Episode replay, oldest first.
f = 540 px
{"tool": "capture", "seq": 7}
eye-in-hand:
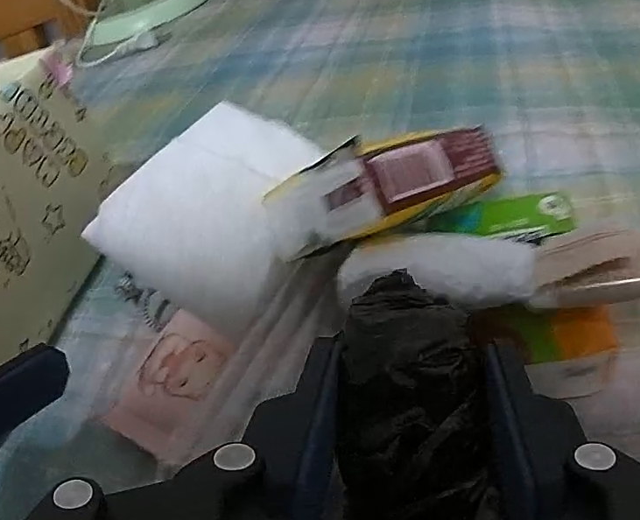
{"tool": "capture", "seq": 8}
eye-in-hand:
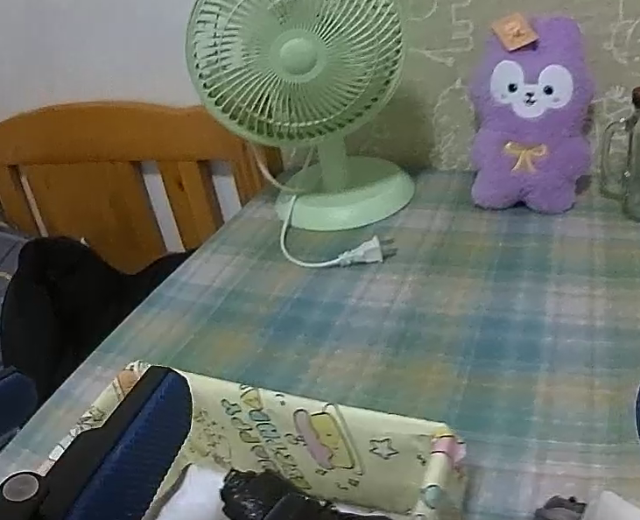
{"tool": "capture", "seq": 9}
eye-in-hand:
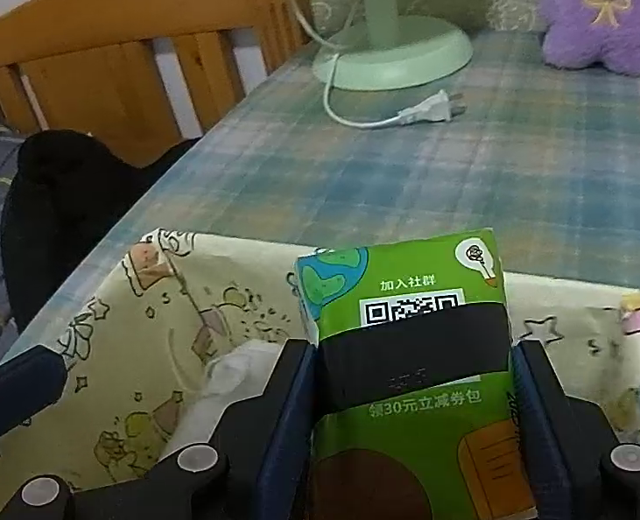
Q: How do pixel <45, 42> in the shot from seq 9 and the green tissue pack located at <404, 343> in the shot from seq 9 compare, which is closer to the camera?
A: The green tissue pack located at <404, 343> in the shot from seq 9
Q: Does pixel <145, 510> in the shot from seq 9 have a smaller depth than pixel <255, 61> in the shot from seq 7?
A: Yes
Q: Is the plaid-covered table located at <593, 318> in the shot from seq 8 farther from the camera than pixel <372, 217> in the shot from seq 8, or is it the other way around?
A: Pixel <372, 217> in the shot from seq 8
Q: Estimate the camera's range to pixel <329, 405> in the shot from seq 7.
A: Roughly 10.1 cm
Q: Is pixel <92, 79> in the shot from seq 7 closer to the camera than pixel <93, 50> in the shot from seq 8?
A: Yes
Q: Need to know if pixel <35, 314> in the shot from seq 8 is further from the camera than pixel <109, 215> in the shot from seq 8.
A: No
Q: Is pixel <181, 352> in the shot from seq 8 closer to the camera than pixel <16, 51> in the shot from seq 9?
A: Yes
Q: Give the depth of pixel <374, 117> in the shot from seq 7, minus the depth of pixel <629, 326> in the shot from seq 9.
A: 15.2 cm
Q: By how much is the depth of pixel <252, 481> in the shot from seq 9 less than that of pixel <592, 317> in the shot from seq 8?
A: 32.8 cm
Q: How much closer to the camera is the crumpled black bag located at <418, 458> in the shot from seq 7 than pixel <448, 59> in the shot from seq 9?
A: 39.3 cm
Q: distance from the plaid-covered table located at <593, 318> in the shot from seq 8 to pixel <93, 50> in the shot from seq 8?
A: Roughly 87.0 cm
